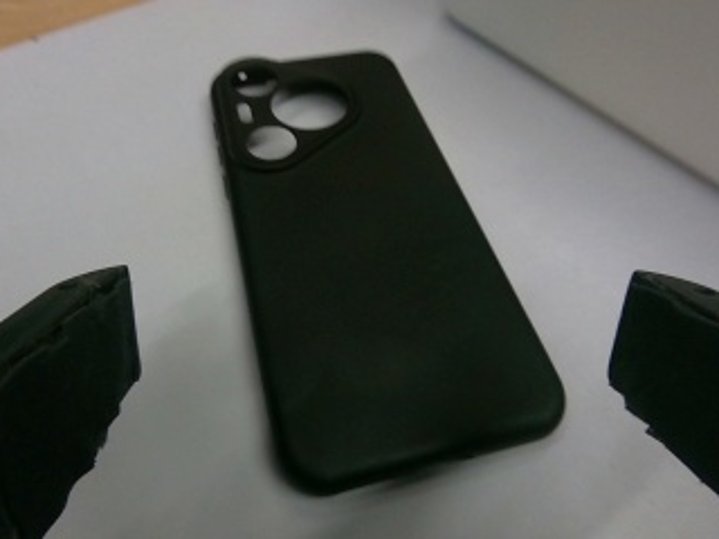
Question: Confirm or deny: the black phone case is wider than 16 cm. Write 1 for yes and 0 for no.
Answer: 0

Question: what is distance of the black phone case to the camera
Give it in cm. A rough figure will do.
Answer: ~15 cm

